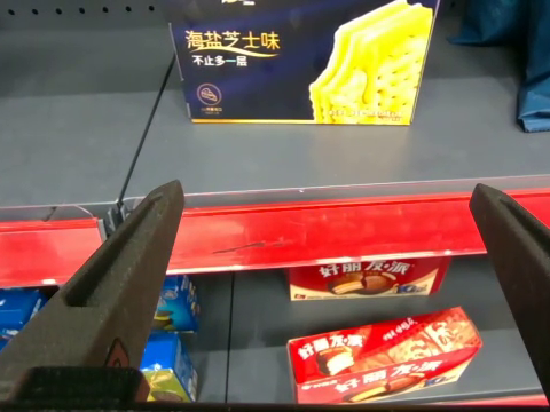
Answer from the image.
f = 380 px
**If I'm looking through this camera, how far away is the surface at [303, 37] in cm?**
about 24.2 cm

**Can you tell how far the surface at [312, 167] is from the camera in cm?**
about 25.3 cm

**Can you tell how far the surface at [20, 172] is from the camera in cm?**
about 25.9 cm

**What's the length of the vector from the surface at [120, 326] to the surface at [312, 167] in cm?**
about 18.8 cm

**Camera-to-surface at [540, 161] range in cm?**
about 24.4 cm

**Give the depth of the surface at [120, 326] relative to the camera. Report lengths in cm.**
about 8.1 cm

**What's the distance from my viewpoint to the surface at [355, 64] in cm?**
about 25.5 cm

